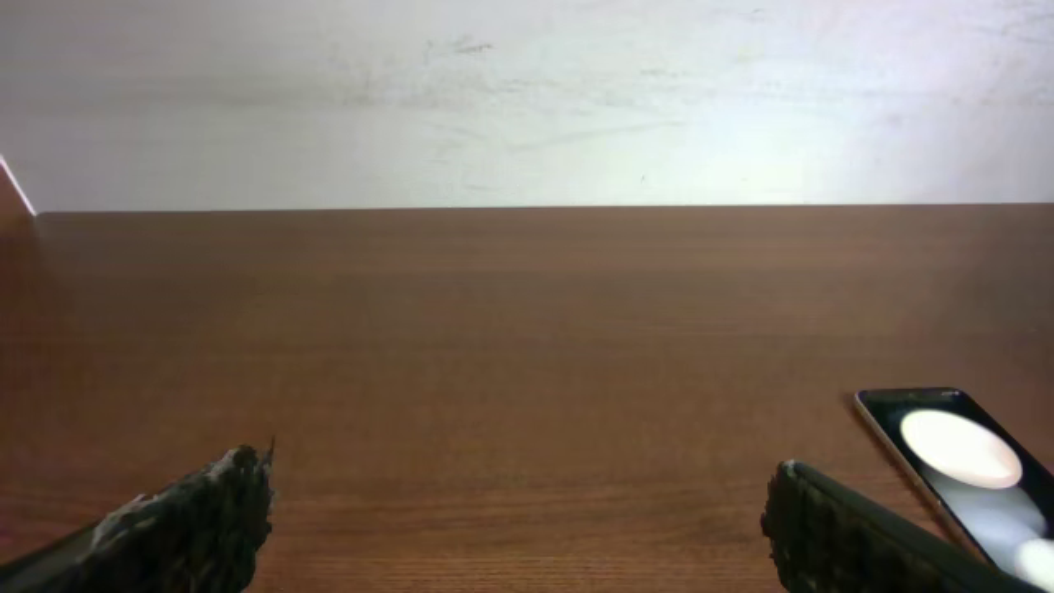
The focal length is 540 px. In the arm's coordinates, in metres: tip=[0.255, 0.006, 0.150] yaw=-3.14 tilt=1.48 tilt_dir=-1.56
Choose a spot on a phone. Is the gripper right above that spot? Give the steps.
Phone: pixel (975, 471)
Going straight down, the gripper lands: below the picture
Gap right in the picture ≈ 0.243 m
Gap up in the picture ≈ 0.137 m
Picture right, in the arm's axes = (cos(yaw), sin(yaw)) = (cos(-3.14), sin(-3.14)) = (-1.000, -0.002)
Picture up, in the arm's axes = (-sin(yaw), cos(yaw)) = (0.002, -1.000)
Move = gap right × picture right + gap up × picture up = 0.243 × (-1.000, -0.002) + 0.137 × (0.002, -1.000) = (-0.243, -0.137) m
Target = tip + move = (0.255, 0.006) + (-0.243, -0.137) = (0.012, -0.131) m
Length of the move = √((-0.243)² + (-0.137)²) = 0.279 m
Lined up (within 0.02 m)? 0.279 ≥ 0.02, so no
